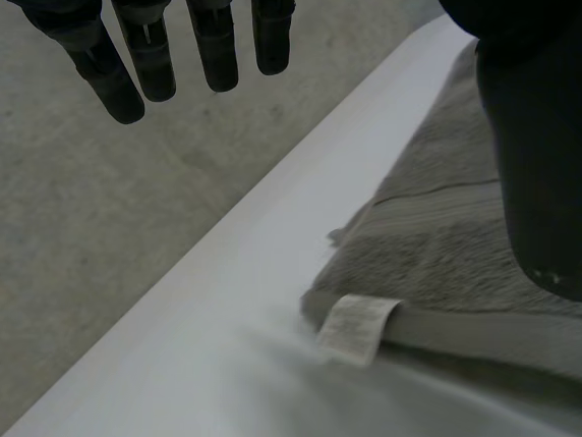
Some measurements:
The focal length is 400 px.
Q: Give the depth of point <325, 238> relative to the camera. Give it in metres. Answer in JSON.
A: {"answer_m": 0.378}
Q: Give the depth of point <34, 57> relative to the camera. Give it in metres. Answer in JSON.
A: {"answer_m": 0.554}
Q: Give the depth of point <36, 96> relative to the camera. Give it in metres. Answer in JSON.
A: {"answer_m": 0.555}
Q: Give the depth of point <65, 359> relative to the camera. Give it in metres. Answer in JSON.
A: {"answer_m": 0.570}
